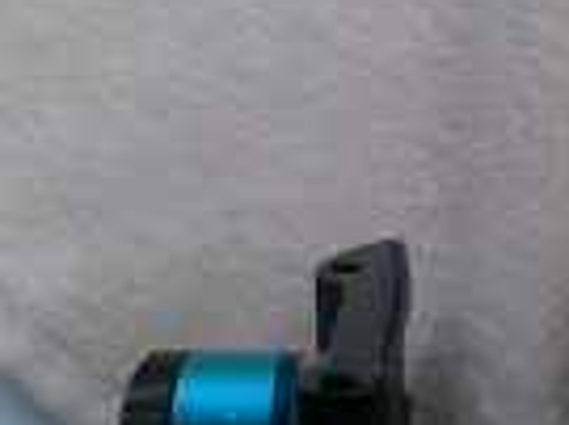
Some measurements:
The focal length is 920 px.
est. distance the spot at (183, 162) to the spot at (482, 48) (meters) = 0.042
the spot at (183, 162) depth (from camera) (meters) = 0.110
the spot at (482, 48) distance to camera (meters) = 0.119
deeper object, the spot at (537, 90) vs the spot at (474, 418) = spot at (537, 90)
